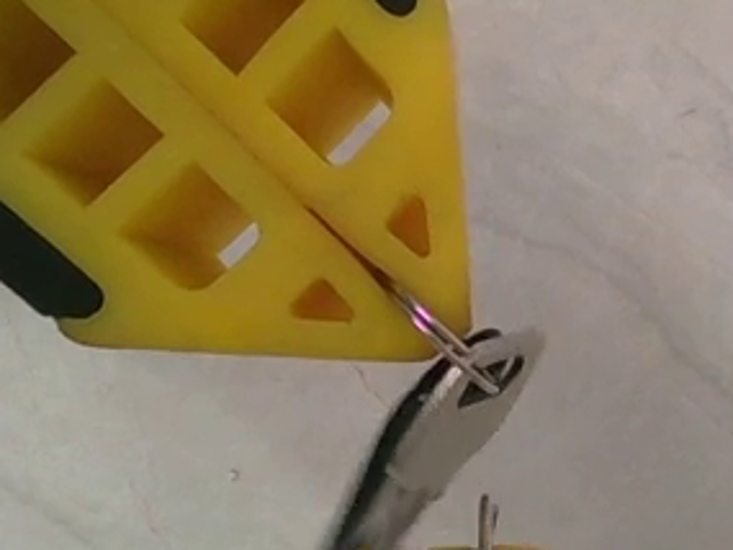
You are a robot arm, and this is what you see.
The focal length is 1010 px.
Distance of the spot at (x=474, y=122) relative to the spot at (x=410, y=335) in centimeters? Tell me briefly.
approx 41.8 cm

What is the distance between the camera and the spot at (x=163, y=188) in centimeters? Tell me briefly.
It's roughly 10.2 cm from the lens.

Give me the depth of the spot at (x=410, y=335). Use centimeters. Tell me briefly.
Around 10.8 cm.

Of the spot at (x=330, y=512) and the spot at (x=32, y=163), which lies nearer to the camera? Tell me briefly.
The spot at (x=32, y=163) is closer.

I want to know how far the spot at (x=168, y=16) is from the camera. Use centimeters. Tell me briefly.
The spot at (x=168, y=16) sits about 9.7 cm away.

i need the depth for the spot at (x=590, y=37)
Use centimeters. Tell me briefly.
Roughly 57.6 cm from the viewpoint.

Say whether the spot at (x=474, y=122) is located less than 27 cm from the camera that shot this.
No

